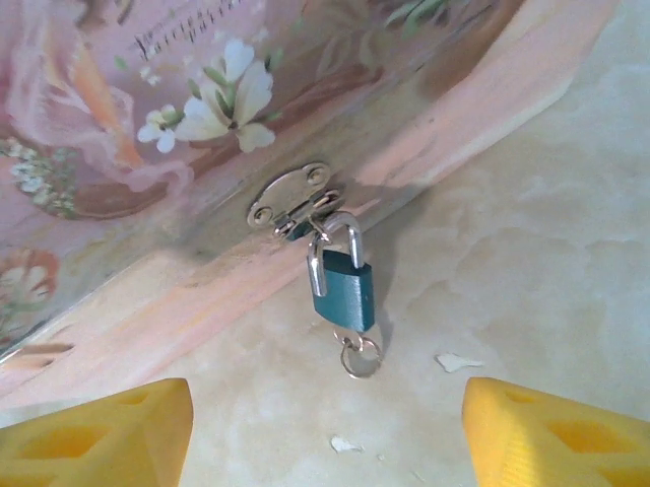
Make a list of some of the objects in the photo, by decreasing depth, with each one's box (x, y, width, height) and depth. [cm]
- metal key ring: [340, 336, 42, 42], 15.9 cm
- teal padlock: [308, 212, 67, 122], 13.5 cm

